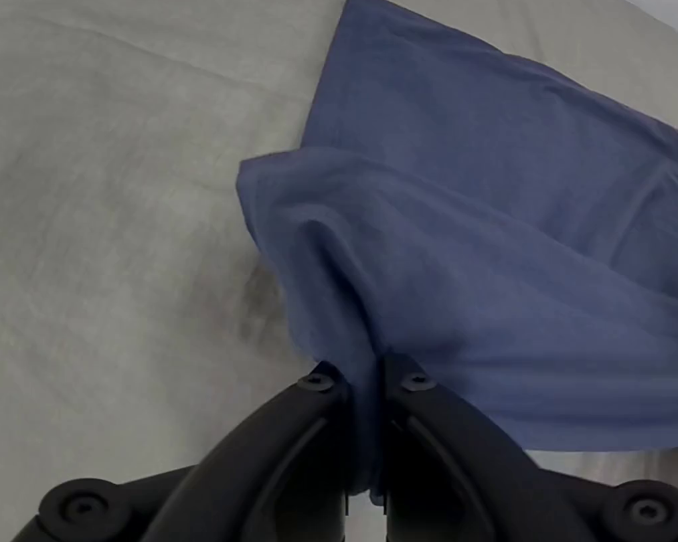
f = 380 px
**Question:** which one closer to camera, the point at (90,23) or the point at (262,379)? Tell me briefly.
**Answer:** The point at (262,379) is in front.

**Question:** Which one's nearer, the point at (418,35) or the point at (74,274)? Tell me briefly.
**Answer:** The closer one is the point at (74,274).

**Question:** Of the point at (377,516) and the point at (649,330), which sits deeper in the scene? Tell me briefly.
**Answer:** the point at (649,330)

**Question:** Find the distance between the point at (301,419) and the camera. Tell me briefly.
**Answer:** 8.4 centimetres or so.

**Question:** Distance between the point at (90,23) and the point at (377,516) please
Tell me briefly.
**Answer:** ~38.4 centimetres

